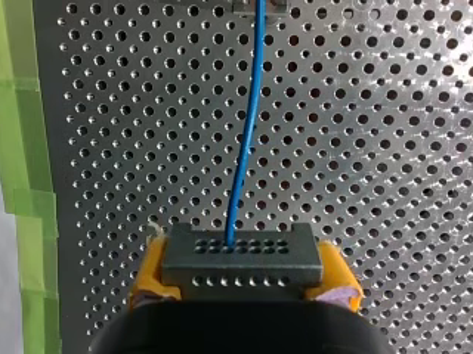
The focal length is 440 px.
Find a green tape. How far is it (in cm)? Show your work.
Pixel: (15, 148)
Opposite edges: (0, 179), (50, 173)
Apparent size = sqrt((50 - 0)^2 + (179 - 173)^2) = 50 px
Actual size ≈ 4.9 cm
Depth = focal length * actual size / apparent size = 440 * 4.9 / 50 = 43.1 cm
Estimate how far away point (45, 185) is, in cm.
41.5
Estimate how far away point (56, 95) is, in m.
0.387
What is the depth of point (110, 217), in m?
0.421
